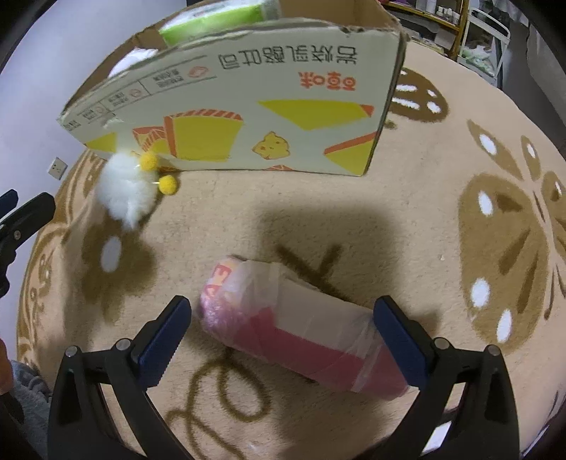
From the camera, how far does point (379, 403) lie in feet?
0.32

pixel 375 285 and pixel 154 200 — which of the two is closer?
pixel 375 285

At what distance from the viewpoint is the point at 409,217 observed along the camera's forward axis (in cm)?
13.2

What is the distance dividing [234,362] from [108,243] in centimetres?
16.3

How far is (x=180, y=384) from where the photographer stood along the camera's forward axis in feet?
0.38

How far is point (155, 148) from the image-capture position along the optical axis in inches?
5.35

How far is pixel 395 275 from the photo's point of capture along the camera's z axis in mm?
123

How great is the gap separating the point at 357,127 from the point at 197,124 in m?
0.09

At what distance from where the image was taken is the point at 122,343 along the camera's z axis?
2.41 inches

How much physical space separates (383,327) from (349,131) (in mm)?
103

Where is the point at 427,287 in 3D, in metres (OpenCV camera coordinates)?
(0.094, 0.034, 0.116)

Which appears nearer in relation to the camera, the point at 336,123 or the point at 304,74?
the point at 304,74

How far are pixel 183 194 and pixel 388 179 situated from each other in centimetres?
16.0

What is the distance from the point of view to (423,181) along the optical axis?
0.14m

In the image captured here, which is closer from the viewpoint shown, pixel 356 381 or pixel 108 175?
pixel 356 381

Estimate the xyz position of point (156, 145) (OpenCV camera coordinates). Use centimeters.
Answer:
(-9.3, -6.6, 13.2)

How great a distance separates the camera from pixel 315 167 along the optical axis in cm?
14.7
